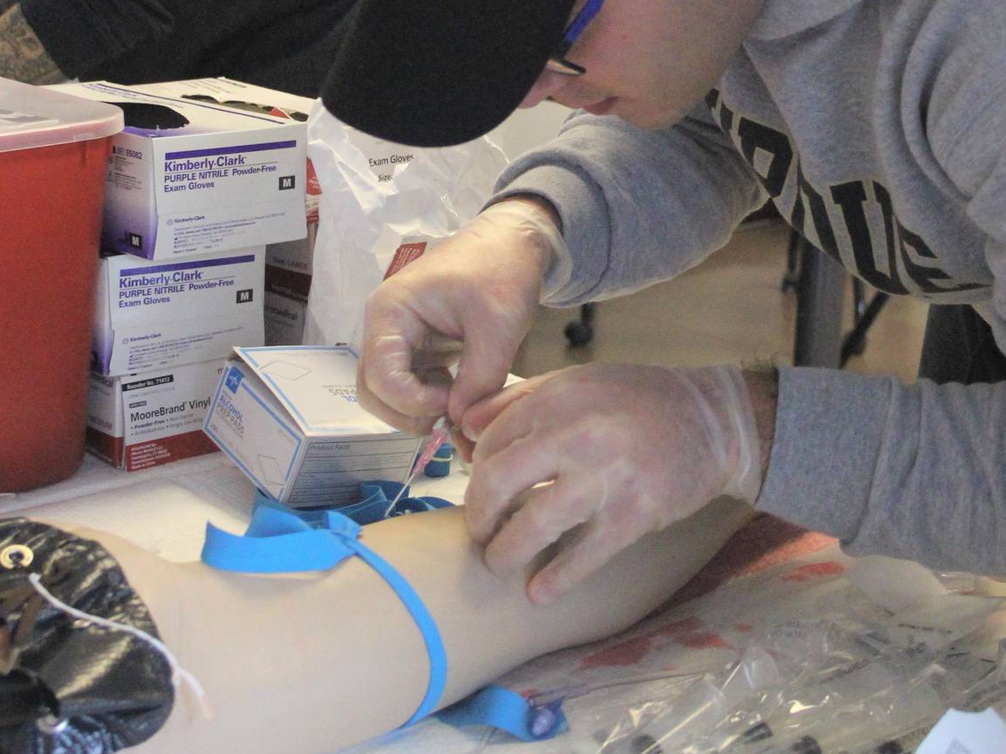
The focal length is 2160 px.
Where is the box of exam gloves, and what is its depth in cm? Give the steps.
Location: (199, 173)
Opposite edges: (112, 158), (303, 192)
Span in the image = sqrt((303 - 112)^2 + (192 - 158)^2) = 194 px
Actual span ≈ 11.5 cm
Distance = focal length * actual span / span in the image = 2160 * 11.5 / 194 = 128.0 cm
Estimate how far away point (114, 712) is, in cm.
93.9
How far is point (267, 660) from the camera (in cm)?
99.5
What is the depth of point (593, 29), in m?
1.013
